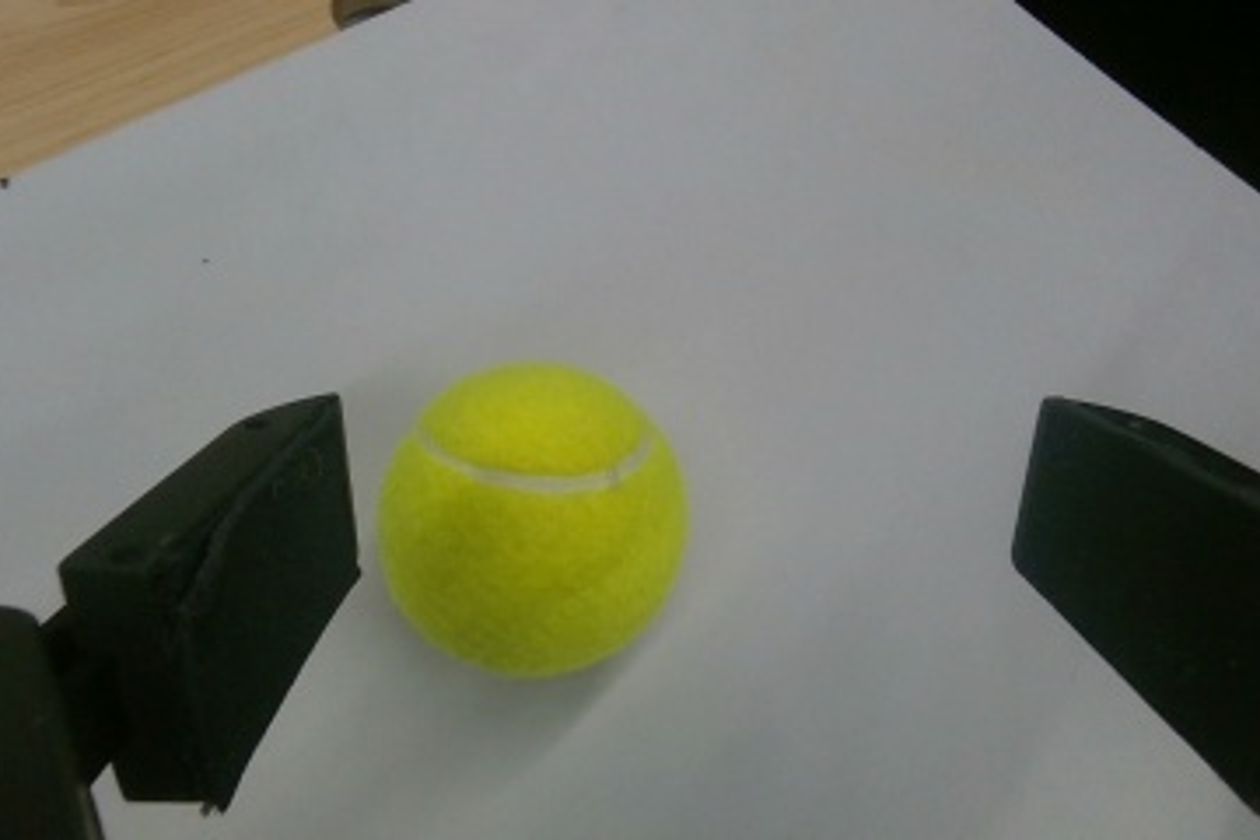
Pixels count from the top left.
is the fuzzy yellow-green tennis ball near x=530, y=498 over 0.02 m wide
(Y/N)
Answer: Y
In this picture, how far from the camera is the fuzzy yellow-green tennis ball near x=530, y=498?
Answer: Maybe 0.136 m.
